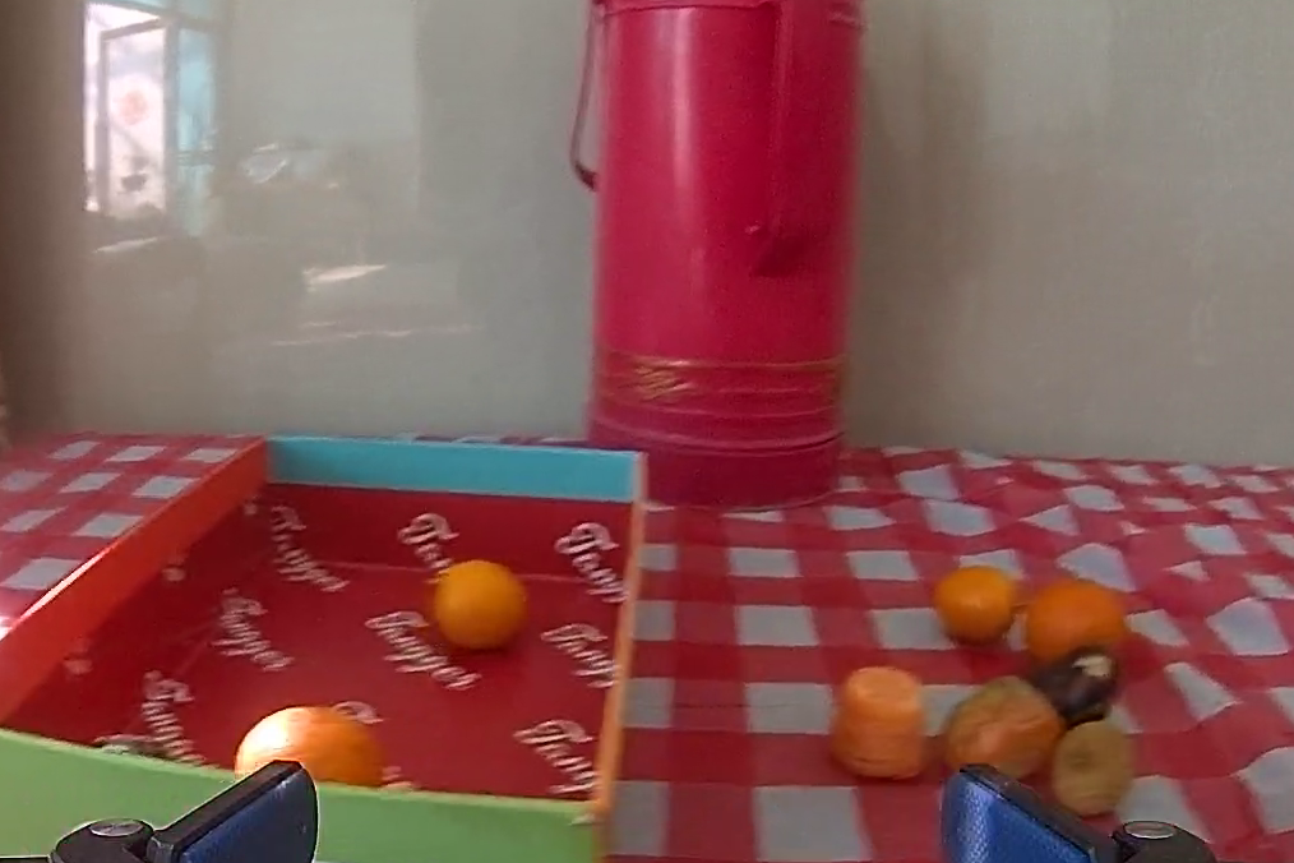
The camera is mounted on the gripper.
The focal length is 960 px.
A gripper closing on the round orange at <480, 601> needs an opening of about 3cm.
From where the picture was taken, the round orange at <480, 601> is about 34cm away.
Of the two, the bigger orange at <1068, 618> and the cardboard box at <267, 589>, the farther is the cardboard box.
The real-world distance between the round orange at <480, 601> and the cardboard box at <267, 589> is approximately 11cm.
